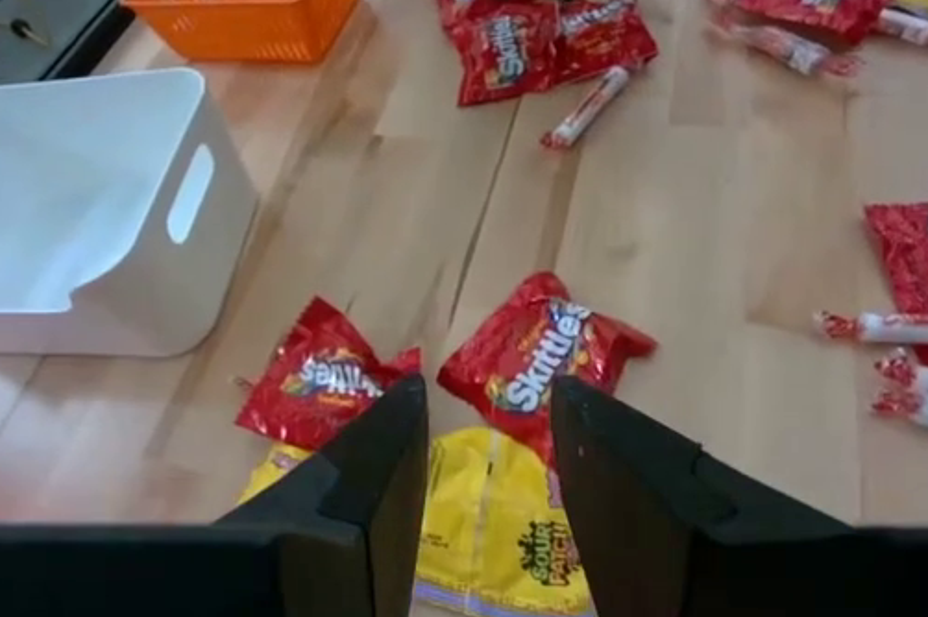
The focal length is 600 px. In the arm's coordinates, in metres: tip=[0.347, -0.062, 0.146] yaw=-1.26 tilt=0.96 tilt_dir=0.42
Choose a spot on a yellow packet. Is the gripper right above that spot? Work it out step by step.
Yellow packet: at (488, 531)
Spot straight below the gripper: (521, 559)
Offset right in the picture ≈ -0.011 m
Offset up in the picture ≈ 0.010 m
Picture right, in the arm's axes = (cos(yaw), sin(yaw)) = (cos(-1.26), sin(-1.26)) = (0.306, -0.952)
Picture up, in the arm's axes = (-sin(yaw), cos(yaw)) = (0.952, 0.306)
Move = offset right * picture right + offset up * picture up = -0.011 * (0.306, -0.952) + 0.010 * (0.952, 0.306) = (0.006, 0.014) m
Goal = tip + move = (0.347, -0.062) + (0.006, 0.014) = (0.353, -0.048) m
Distance to move = sqrt(0.006^2 + 0.014^2) = 0.015 m
Lined up (within 0.02 m)? 0.015 < 0.02, so yes
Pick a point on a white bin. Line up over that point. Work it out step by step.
White bin: at (24, 217)
Spot straight below the gripper: (521, 559)
Offset right in the picture ≈ -0.304 m
Offset up in the picture ≈ 0.215 m
Picture right, in the arm's axes = (cos(yaw), sin(yaw)) = (cos(-1.26), sin(-1.26)) = (0.306, -0.952)
Picture up, in the arm's axes = (-sin(yaw), cos(yaw)) = (0.952, 0.306)
Move = offset right * picture right + offset up * picture up = -0.304 * (0.306, -0.952) + 0.215 * (0.952, 0.306) = (0.112, 0.355) m
Goal = tip + move = (0.347, -0.062) + (0.112, 0.355) = (0.459, 0.293) m
Distance to move = sqrt(0.112^2 + 0.355^2) = 0.372 m
Lined up already (within 0.02 m)? 0.372 >= 0.02, so no
